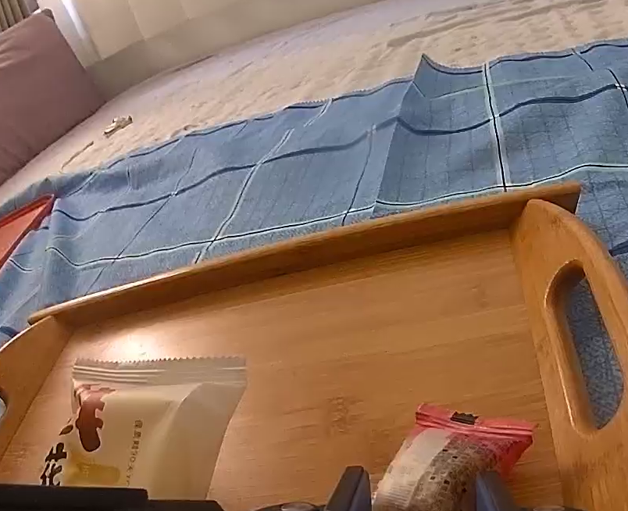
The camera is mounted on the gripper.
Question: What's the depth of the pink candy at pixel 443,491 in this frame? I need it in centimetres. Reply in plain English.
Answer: Looking through the camera, the pink candy at pixel 443,491 is about 15.4 centimetres away.

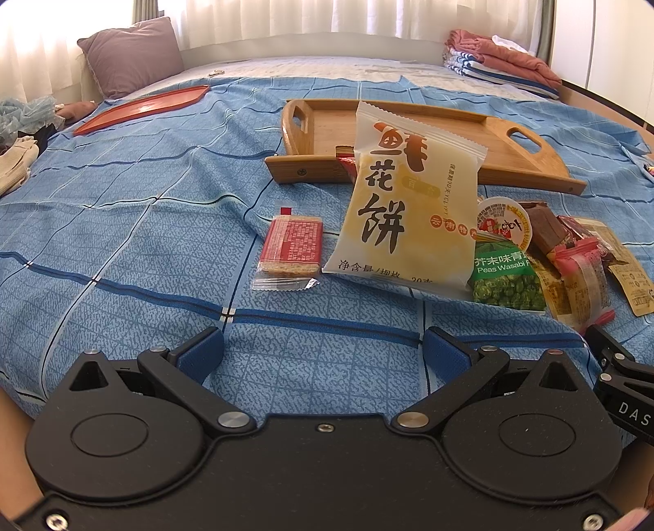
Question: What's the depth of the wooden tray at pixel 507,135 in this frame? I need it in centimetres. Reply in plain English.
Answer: Looking through the camera, the wooden tray at pixel 507,135 is about 40.1 centimetres away.

